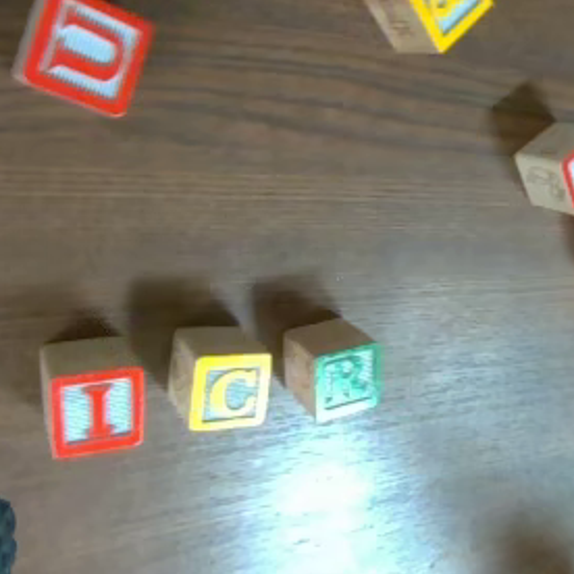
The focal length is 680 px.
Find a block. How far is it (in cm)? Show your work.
Pixel: (86, 40)
Edge pixels: (65, 98), (101, 0)
Size in pixels = sqrt((101 - 65)**2 + (98 - 0)**2) = 104 px
True size ~ 3.0 cm
Distance = focal length * true size / size in pixels = 680 * 3.0 / 104 = 19.6 cm
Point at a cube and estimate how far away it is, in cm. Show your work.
Pixel: (90, 373)
Edge pixels: (88, 339), (100, 453)
Size in pixels = sqrt((100 - 88)**2 + (453 - 339)**2) = 115 px
True size ~ 4.1 cm
Distance = focal length * true size / size in pixels = 680 * 4.1 / 115 = 24.2 cm
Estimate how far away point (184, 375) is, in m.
0.254
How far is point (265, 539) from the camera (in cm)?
32.2
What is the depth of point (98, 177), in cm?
23.7
